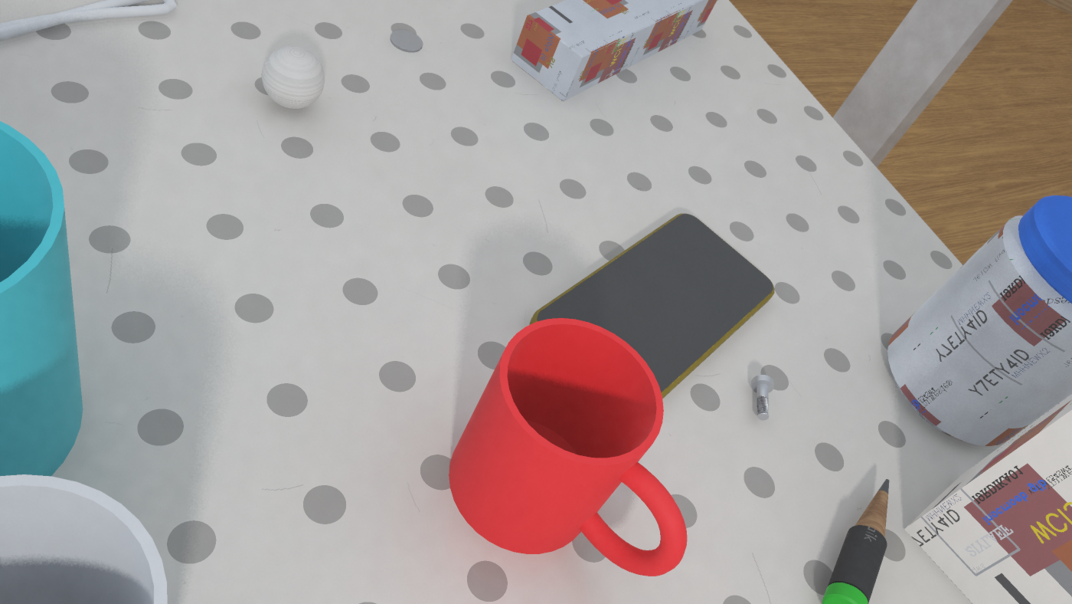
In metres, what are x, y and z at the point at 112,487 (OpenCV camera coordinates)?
(-0.158, 0.069, 0.330)

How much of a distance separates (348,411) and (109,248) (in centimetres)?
13.2

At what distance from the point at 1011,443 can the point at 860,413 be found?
8.0cm

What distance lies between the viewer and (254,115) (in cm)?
48.1

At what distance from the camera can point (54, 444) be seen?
1.033 ft

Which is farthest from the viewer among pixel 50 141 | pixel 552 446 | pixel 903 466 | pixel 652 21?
pixel 652 21

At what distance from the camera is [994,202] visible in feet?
7.037

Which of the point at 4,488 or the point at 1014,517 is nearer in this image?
the point at 4,488

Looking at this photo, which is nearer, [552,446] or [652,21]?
[552,446]

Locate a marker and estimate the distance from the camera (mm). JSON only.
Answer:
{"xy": [861, 555], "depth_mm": 402}

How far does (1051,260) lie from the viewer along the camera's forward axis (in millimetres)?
422

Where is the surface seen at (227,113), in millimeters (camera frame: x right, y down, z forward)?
(-166, -102, 475)

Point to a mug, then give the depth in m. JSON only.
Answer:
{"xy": [577, 415], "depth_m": 0.392}

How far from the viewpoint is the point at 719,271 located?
51.2cm

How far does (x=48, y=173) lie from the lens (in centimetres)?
27.0

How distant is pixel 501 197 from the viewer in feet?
1.653

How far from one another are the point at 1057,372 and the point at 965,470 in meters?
0.076

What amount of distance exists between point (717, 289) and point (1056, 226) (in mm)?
170

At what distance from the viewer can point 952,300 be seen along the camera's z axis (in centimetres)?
47.3
